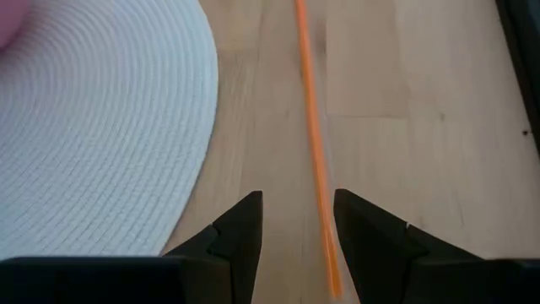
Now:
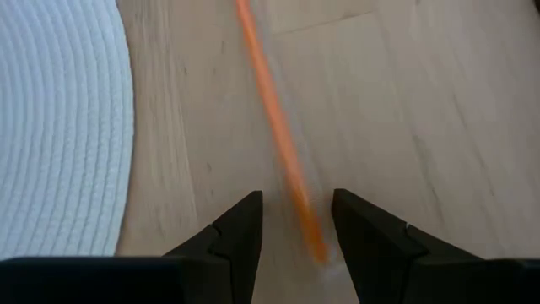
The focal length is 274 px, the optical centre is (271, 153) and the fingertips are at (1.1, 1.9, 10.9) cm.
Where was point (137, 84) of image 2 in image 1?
[216, 125]
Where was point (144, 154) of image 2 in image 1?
[207, 177]
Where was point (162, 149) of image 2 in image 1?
[221, 177]
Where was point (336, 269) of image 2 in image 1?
out of view
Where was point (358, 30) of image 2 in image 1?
[392, 128]
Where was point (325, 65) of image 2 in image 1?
[362, 147]
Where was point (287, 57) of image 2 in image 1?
[334, 133]
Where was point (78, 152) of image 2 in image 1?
[159, 162]
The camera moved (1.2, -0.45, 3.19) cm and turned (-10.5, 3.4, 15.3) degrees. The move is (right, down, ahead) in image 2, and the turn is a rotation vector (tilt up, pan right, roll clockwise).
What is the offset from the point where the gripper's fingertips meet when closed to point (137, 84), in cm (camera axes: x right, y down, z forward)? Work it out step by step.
Match in image 1: (216, 125)
Lens distortion: small
Without the rotation = (216, 125) rotated by (10.5, -3.4, -15.3) degrees = (184, 91)
Shift in x = 184 - 137 = 47 px
Pixels from centre = 184 - 271 = -87 px
Depth = (focal length * move right - pixels from centre * move ahead) / shift = (274 * 1.2 - (-87) * 3.19) / 47 = (328.8 - (-277.53)) / 47 = 606.33 / 47 = 12.9 cm
Right of the camera = (x - centre x) * depth / focal length = (137 - 271) * 12.9 / 274 = -6.3 cm
Down from the camera = (y - centre y) * depth / focal length = (84 - 153) * 12.9 / 274 = -3.2 cm
From the fingertips = (right, down, depth) - fingertips = (-6.3, -3.2, 12.9) - (1.1, 1.9, 10.9) = (-7.4, -5.1, 2.0) cm
Between the fingers? no
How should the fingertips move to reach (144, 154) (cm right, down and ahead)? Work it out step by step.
Match in image 1: (207, 177)
Lens distortion: small
Without the rotation = (207, 177) rotated by (10.5, -3.4, -15.3) degrees = (192, 146)
Shift in x = 192 - 144 = 48 px
Pixels from centre = 192 - 271 = -79 px
Depth = (focal length * move right - pixels from centre * move ahead) / shift = (274 * 1.2 - (-79) * 3.19) / 48 = (328.8 - (-252.01)) / 48 = 580.81 / 48 = 12.1 cm
Right of the camera = (x - centre x) * depth / focal length = (144 - 271) * 12.1 / 274 = -5.6 cm
Down from the camera = (y - centre y) * depth / focal length = (154 - 153) * 12.1 / 274 = 0.0 cm
From the fingertips = (right, down, depth) - fingertips = (-5.6, 0.0, 12.1) - (1.1, 1.9, 10.9) = (-6.7, -1.9, 1.2) cm
Between the fingers? no
